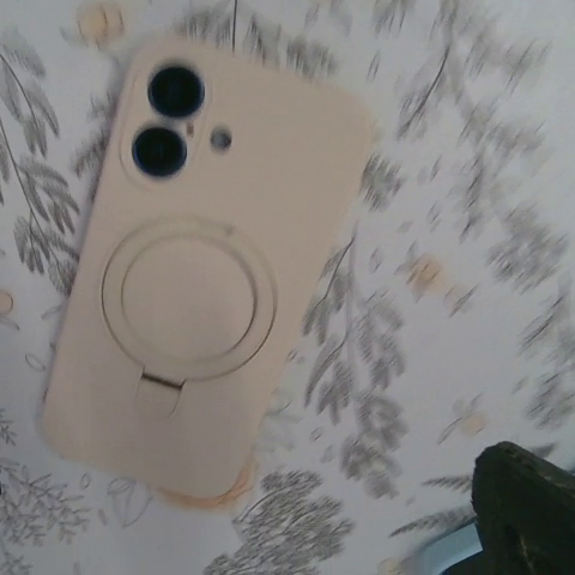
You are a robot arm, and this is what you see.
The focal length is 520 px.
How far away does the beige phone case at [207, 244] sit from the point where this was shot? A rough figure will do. It's about 18 cm away.
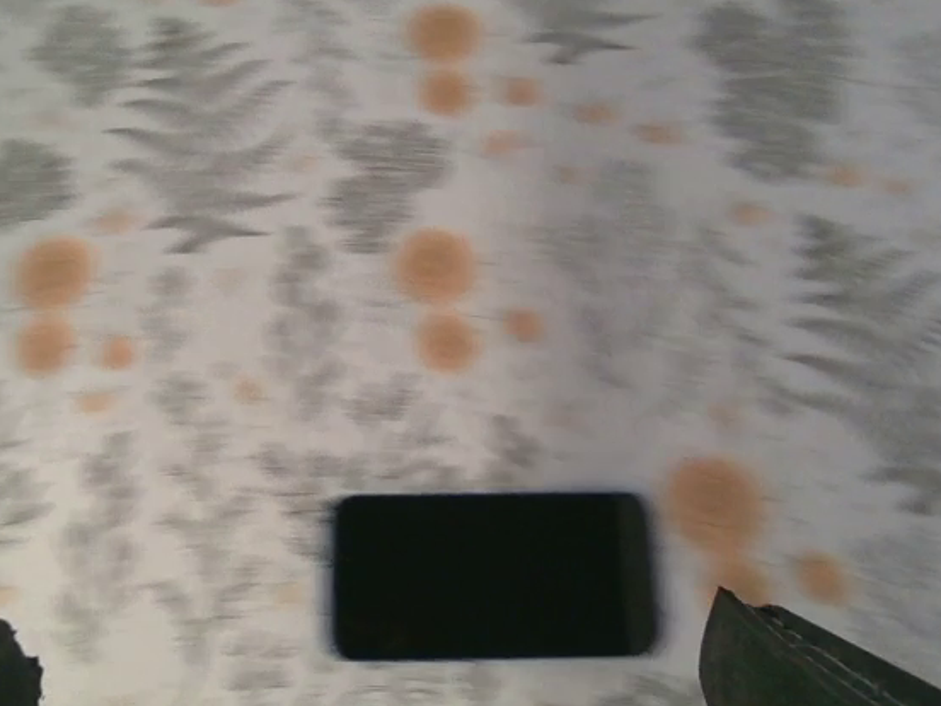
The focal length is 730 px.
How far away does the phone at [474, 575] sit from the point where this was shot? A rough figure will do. It's about 32 cm away.
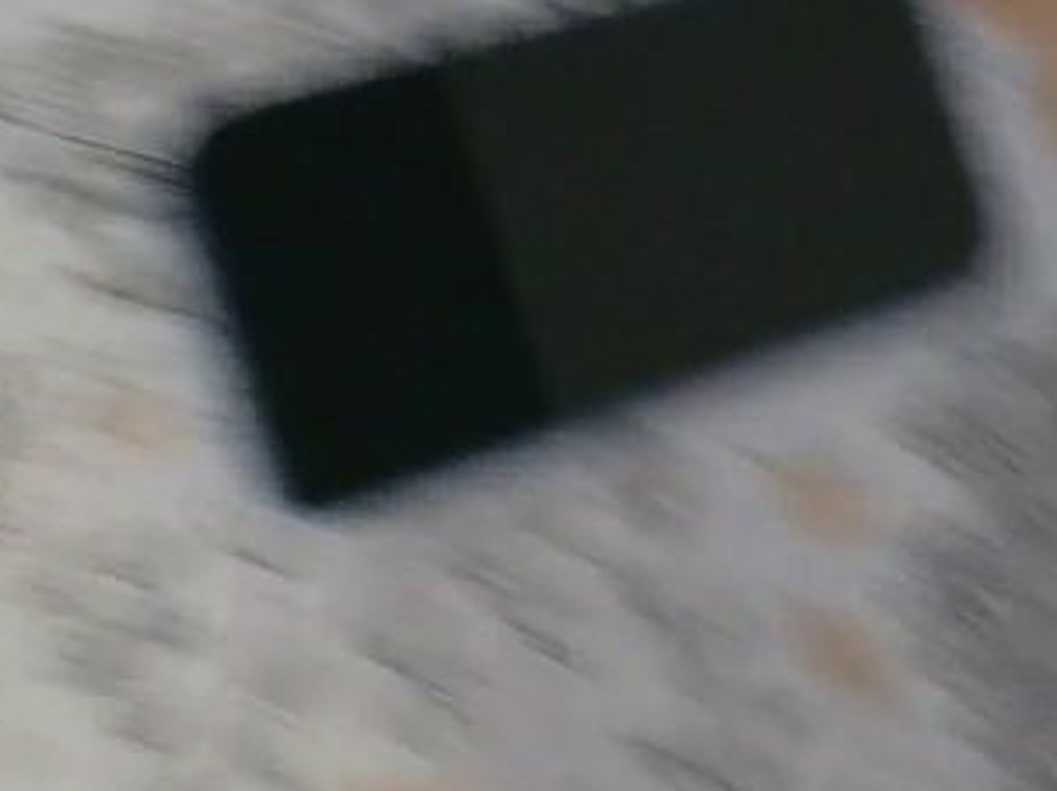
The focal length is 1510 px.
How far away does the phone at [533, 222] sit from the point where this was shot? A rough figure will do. It's about 26 cm away.
